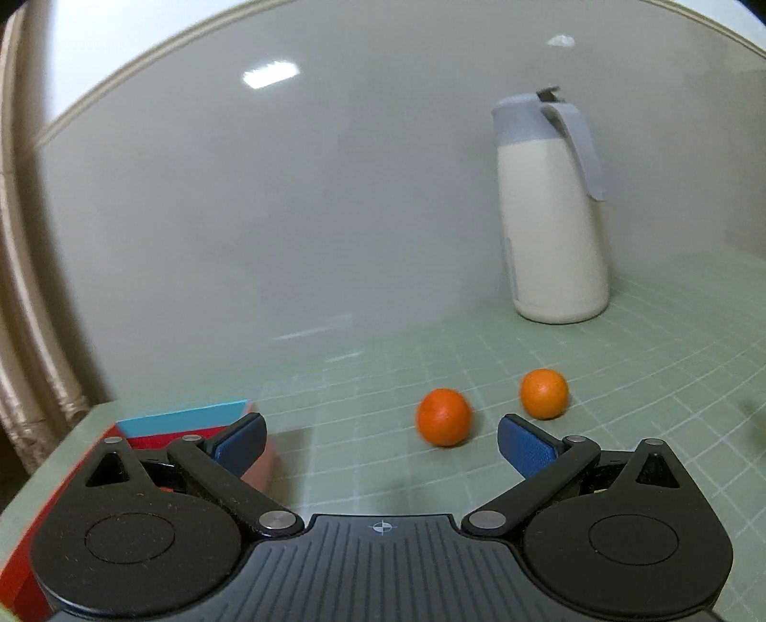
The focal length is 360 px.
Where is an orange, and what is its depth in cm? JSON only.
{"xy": [443, 419], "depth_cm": 23.5}
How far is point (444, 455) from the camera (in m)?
0.242
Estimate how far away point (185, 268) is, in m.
0.465
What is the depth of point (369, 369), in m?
0.395
